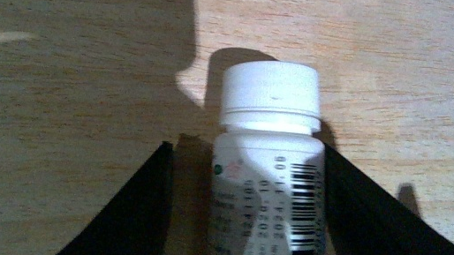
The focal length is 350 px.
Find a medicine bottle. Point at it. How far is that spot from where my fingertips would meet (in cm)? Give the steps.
Where the fingertips would meet: pixel (243, 156), depth ≈ 10.0 cm
Medicine bottle: pixel (268, 197), depth ≈ 8.4 cm
Forward = object depth − fingertip depth = 8.4 − 10.0 = -1.6 cm
Right of the fingertips ≈ 0.5 cm
Down from the fingertips ≈ 0.6 cm
Straight-line distance = √(forward² + right² + down²) = √((-1.6)² + 0.5² + 0.6²) = 1.8 cm
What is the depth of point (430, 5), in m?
0.140
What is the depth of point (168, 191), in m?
0.085
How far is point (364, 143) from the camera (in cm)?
12.0
